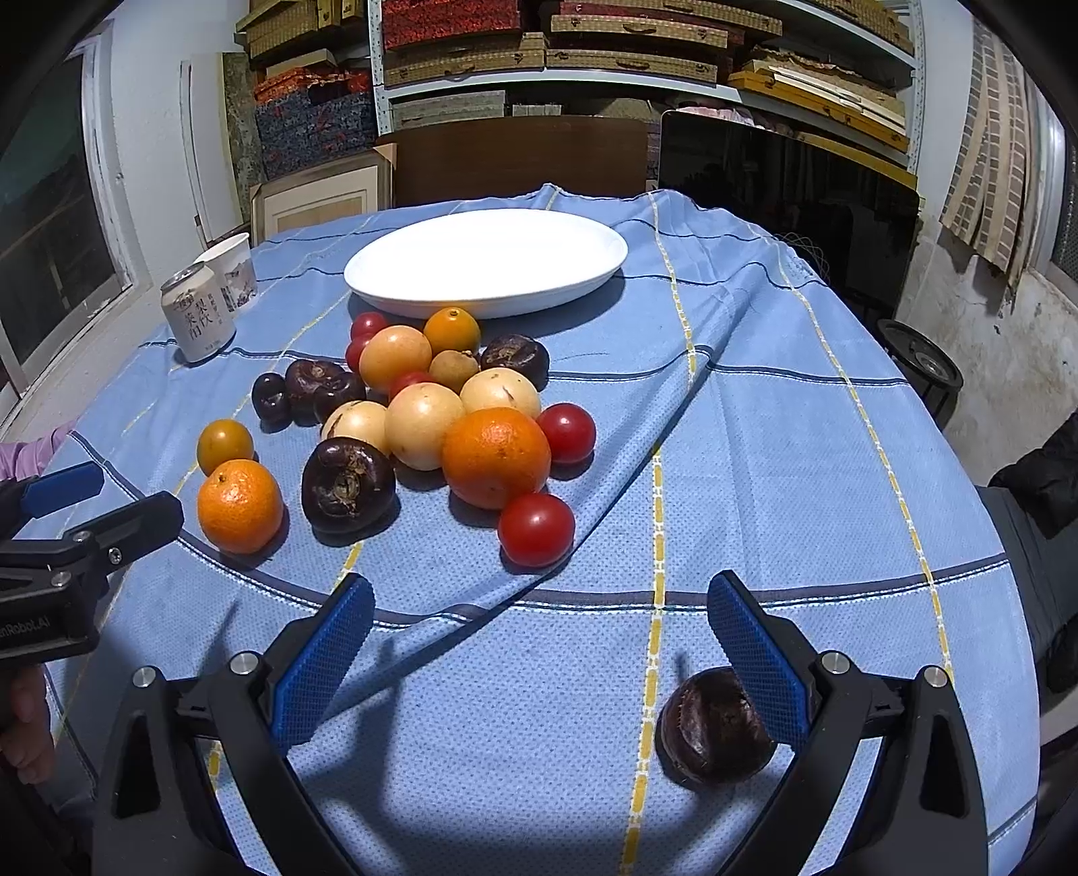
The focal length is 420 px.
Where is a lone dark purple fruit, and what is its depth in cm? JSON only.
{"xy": [714, 731], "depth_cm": 10.1}
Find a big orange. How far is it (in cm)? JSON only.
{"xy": [239, 505], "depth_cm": 14.9}
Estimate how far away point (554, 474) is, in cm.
20.1
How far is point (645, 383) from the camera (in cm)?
24.0
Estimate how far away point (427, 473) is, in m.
0.203
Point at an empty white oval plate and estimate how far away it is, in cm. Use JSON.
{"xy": [485, 259], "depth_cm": 38.0}
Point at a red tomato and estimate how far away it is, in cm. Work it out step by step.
Pixel: (535, 529)
Opposite edges: (496, 532), (575, 532)
Span in the image = 575 - 496 = 79 px
Physical span ≈ 3.0 cm
Depth = focal length × physical span / span in the image = 420 × 3.0 / 79 = 15.9 cm
